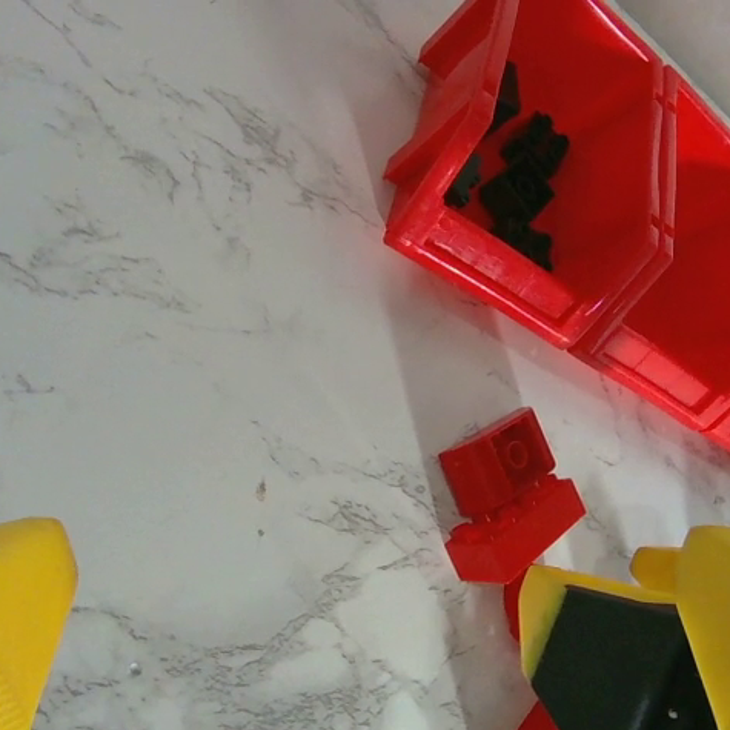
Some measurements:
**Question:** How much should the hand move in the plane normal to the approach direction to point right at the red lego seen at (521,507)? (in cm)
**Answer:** Right 6.7 centimeters, down 11.9 centimeters.

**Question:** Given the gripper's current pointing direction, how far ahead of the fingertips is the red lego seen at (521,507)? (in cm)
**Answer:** Approx. 14.0 centimeters.

